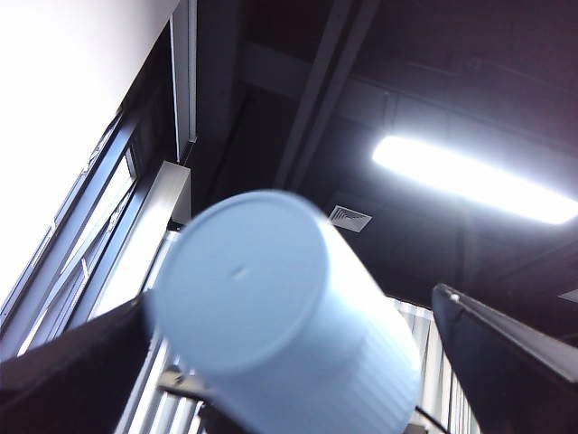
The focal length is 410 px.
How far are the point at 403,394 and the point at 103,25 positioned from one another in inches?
54.12

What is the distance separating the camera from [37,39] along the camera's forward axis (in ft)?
3.14

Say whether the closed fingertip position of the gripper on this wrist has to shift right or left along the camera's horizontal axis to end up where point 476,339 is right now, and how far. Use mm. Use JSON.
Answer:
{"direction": "right", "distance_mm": 47}

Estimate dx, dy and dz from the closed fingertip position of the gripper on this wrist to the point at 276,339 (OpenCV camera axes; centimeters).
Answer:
(-0.4, 0.0, -4.2)

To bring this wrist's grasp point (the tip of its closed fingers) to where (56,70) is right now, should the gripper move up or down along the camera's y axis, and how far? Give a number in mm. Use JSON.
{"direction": "up", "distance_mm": 411}

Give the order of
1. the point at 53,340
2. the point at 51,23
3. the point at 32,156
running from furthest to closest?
the point at 32,156 → the point at 51,23 → the point at 53,340

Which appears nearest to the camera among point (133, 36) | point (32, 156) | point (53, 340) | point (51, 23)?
point (53, 340)

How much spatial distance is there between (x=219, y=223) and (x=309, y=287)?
33 mm

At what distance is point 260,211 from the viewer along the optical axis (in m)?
0.11

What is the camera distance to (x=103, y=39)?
4.015 feet

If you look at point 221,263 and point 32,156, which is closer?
point 221,263

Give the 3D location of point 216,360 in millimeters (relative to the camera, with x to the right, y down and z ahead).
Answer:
(-18, 32, 93)

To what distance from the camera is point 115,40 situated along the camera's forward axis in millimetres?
1295

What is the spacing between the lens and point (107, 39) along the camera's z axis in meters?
1.25

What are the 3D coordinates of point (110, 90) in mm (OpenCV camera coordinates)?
(-619, -424, 1379)

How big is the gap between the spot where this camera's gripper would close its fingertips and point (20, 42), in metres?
1.07

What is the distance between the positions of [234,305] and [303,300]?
0.02 meters

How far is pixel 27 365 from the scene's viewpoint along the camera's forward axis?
0.276 feet

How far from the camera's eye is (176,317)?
0.10 m

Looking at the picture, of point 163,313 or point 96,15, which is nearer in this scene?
point 163,313

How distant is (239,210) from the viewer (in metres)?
0.11

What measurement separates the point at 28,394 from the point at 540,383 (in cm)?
10.0

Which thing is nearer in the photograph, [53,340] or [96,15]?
[53,340]

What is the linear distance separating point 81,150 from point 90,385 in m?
1.44

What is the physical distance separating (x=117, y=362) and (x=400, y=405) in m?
0.08

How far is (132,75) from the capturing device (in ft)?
4.91

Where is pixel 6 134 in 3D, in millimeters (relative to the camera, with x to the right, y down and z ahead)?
(-689, -199, 980)
